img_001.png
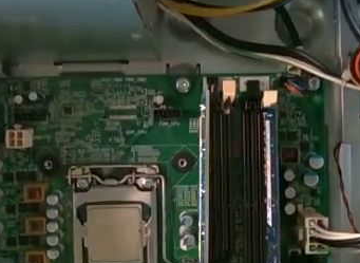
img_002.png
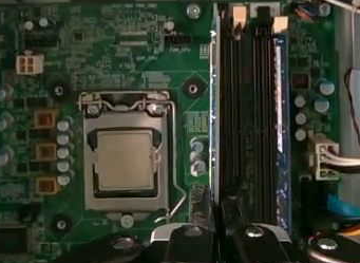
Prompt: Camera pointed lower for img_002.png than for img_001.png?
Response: yes

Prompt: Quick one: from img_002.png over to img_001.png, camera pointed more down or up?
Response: up

